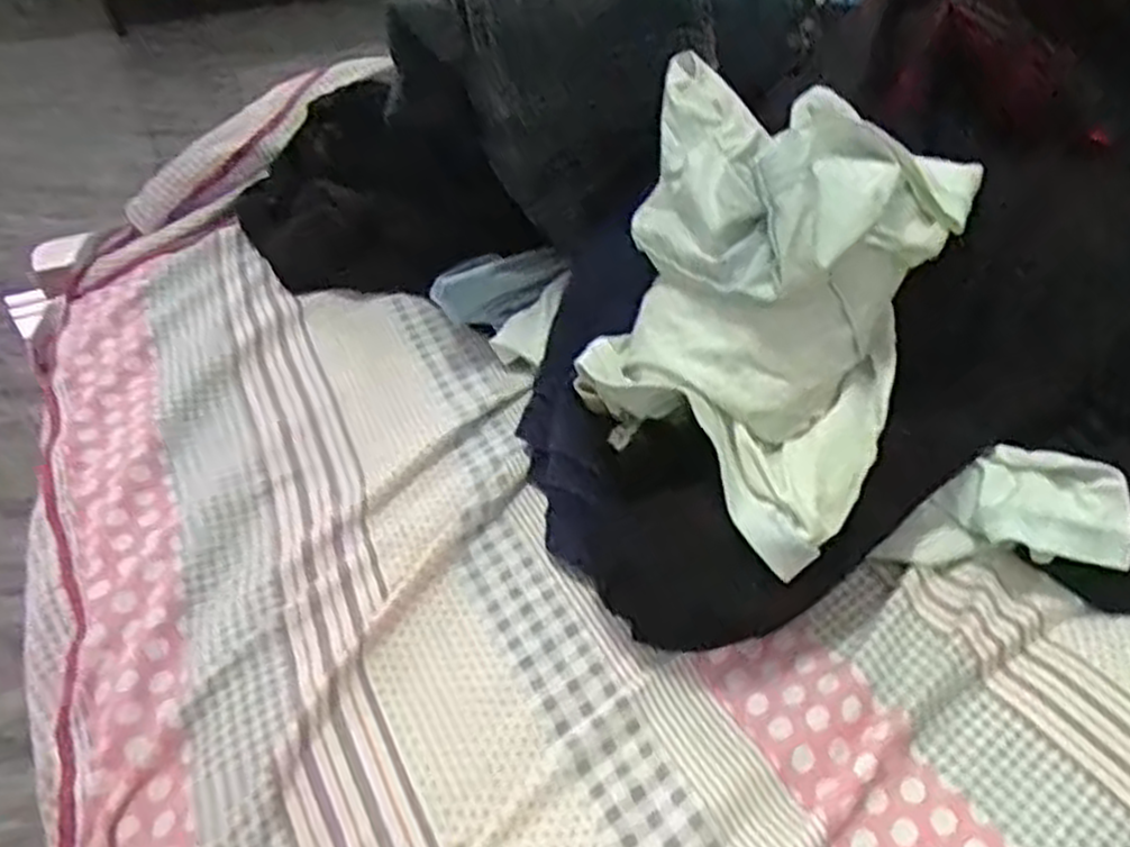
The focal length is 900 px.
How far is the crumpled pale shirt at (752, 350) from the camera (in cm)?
46.2
